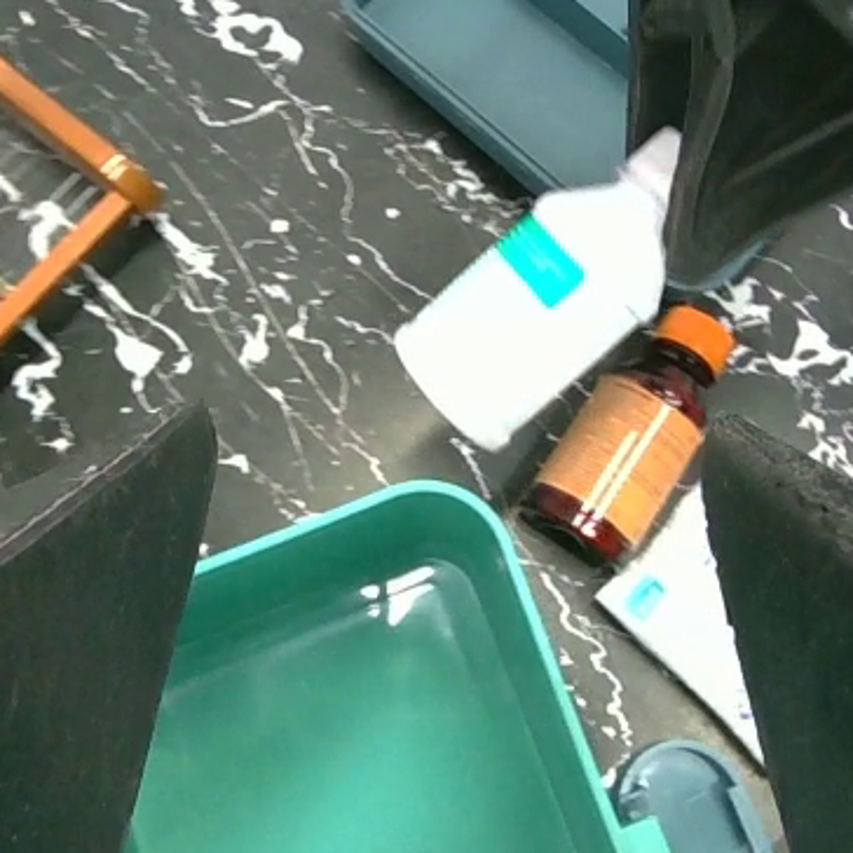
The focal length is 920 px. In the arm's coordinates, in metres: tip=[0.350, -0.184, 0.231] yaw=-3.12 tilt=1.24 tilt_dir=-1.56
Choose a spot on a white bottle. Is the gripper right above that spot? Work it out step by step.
White bottle: at (544, 303)
Where the gripper would land: (443, 570)
Error right in the image ≈ 0.025 m
Error up in the image ≈ 0.055 m
Image right, in the arm's axes = (cos(yaw), sin(yaw)) = (cos(-3.12), sin(-3.12)) = (-1.000, -0.022)
Image up, in the arm's axes = (-sin(yaw), cos(yaw)) = (0.022, -1.000)
Move = error right * image right + error up * image up = 0.025 * (-1.000, -0.022) + 0.055 * (0.022, -1.000) = (-0.024, -0.056) m
New position = tip + move = (0.350, -0.184) + (-0.024, -0.056) = (0.326, -0.240) m
Length of the move = sqrt((-0.024)^2 + (-0.056)^2) = 0.061 m
Lined up (within 0.02 m)? 0.061 >= 0.02, so no
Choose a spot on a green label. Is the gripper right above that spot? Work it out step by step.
Green label: at (530, 249)
Where the gripper would land: (443, 570)
Error right in the image ≈ 0.022 m
Error up in the image ≈ 0.071 m
Image right, in the arm's axes = (cos(yaw), sin(yaw)) = (cos(-3.12), sin(-3.12)) = (-1.000, -0.022)
Image up, in the arm's axes = (-sin(yaw), cos(yaw)) = (0.022, -1.000)
Move = error right * image right + error up * image up = 0.022 * (-1.000, -0.022) + 0.071 * (0.022, -1.000) = (-0.020, -0.071) m
New position = tip + move = (0.350, -0.184) + (-0.020, -0.071) = (0.330, -0.255) m
Length of the move = sqrt((-0.020)^2 + (-0.071)^2) = 0.074 m
Lined up (within 0.02 m)? 0.074 >= 0.02, so no
